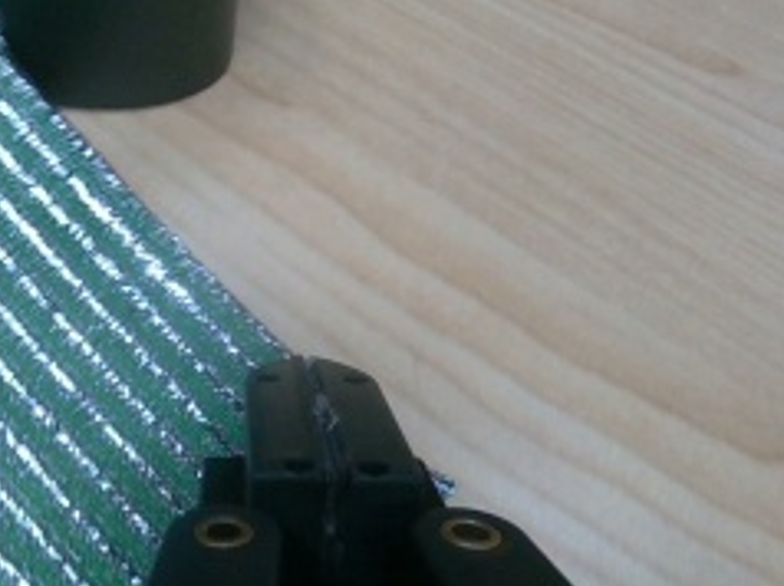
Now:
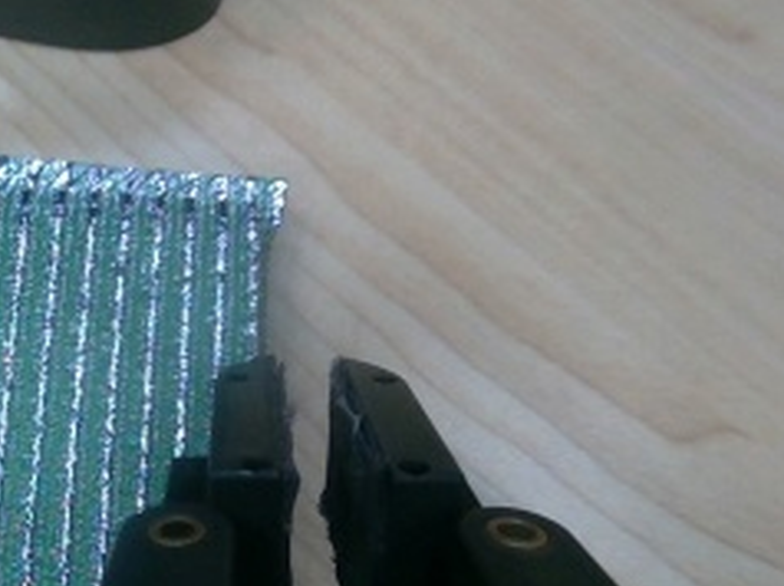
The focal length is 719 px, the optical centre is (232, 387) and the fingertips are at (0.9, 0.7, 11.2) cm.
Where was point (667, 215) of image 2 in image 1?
[701, 236]
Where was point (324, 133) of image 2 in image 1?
[351, 176]
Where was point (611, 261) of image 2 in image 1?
[658, 283]
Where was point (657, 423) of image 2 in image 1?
[743, 443]
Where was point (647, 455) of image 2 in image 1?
[740, 478]
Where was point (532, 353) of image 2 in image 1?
[600, 378]
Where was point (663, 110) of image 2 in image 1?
[674, 139]
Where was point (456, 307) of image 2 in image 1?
[512, 338]
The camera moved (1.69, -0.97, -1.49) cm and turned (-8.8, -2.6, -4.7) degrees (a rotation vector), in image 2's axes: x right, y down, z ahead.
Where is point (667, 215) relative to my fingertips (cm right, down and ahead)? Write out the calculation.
In image 1: (701, 236)
Lens distortion: small
Without the rotation = (701, 236) rotated by (8.8, 2.6, 4.7) degrees = (787, 153)
Shift in x = 787 - 667 = 120 px
Pixels from centre = 787 - 232 = 555 px
Depth = (focal length * move right - pixels from centre * move ahead) / shift = (719 * 1.69 - 555 * (-1.49)) / 120 = (1215.11 - (-826.95)) / 120 = 2042.06 / 120 = 17.0 cm
Right of the camera = (x - centre x) * depth / focal length = (667 - 232) * 17.0 / 719 = 10.3 cm
Down from the camera = (y - centre y) * depth / focal length = (215 - 387) * 17.0 / 719 = -4.1 cm
Offset = (right, down, depth) - fingertips = (10.3, -4.1, 17.0) - (0.9, 0.7, 11.2) = (9.4, -4.8, 5.8) cm
Between the fingers? no
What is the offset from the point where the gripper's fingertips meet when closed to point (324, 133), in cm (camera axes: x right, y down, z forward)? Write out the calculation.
In image 1: (351, 176)
Lens distortion: small
Without the rotation = (351, 176) rotated by (8.8, 2.6, 4.7) degrees = (416, 60)
Shift in x = 416 - 324 = 92 px
Pixels from centre = 416 - 232 = 184 px
Depth = (focal length * move right - pixels from centre * move ahead) / shift = (719 * 1.69 - 184 * (-1.49)) / 92 = (1215.11 - (-274.16)) / 92 = 1489.27 / 92 = 16.2 cm
Right of the camera = (x - centre x) * depth / focal length = (324 - 232) * 16.2 / 719 = 2.1 cm
Down from the camera = (y - centre y) * depth / focal length = (133 - 387) * 16.2 / 719 = -5.7 cm
Offset = (right, down, depth) - fingertips = (2.1, -5.7, 16.2) - (0.9, 0.7, 11.2) = (1.2, -6.4, 5.0) cm
Between the fingers? no
